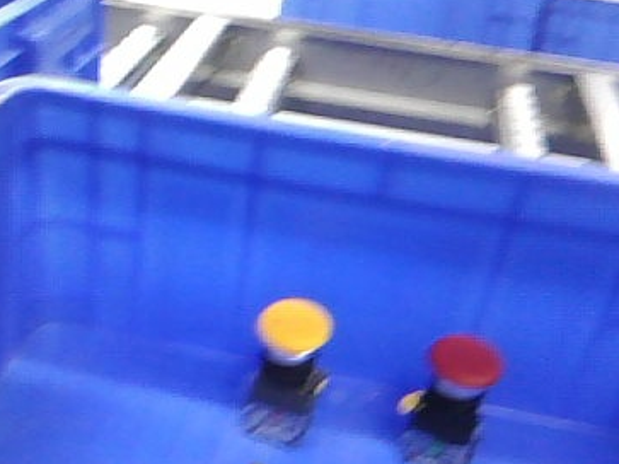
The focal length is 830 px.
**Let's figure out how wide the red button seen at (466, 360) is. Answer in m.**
~0.035 m

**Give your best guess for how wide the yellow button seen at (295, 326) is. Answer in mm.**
~37 mm

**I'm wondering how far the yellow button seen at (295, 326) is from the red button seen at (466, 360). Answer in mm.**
~86 mm

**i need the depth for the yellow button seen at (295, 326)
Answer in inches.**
~16.7 in

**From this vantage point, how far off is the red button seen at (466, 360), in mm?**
~416 mm

